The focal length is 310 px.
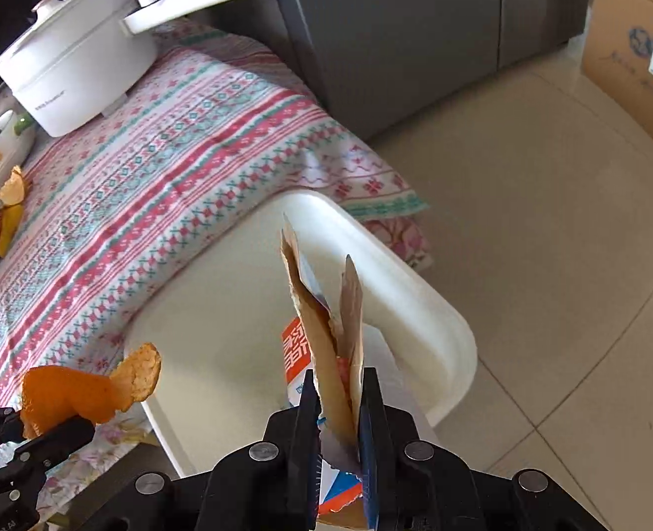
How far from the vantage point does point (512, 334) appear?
0.433 meters

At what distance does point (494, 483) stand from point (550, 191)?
1.947 ft

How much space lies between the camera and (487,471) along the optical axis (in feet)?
1.196

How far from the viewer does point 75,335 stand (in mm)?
233

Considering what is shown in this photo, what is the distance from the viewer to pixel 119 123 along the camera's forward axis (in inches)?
14.88

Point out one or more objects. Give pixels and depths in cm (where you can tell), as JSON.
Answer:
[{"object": "torn snack packet", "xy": [335, 338]}, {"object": "counter", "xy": [141, 203], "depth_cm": 28.0}]

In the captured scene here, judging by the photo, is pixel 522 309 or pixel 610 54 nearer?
pixel 522 309

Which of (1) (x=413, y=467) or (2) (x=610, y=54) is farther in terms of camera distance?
(2) (x=610, y=54)

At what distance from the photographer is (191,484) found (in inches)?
2.72

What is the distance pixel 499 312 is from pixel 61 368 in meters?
0.488

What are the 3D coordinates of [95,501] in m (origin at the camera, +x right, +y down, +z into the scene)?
(-0.432, 0.424, 0.447)

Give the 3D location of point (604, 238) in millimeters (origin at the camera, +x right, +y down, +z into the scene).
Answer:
(452, -49, 457)

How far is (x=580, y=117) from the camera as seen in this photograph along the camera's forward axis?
22.87 inches

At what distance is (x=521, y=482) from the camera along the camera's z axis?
2.35 inches

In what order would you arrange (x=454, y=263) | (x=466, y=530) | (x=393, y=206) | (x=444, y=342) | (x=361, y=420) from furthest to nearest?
(x=454, y=263) → (x=393, y=206) → (x=444, y=342) → (x=361, y=420) → (x=466, y=530)

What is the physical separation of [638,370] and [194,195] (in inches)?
23.56

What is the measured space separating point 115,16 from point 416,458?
538 mm

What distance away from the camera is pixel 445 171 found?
0.576 meters
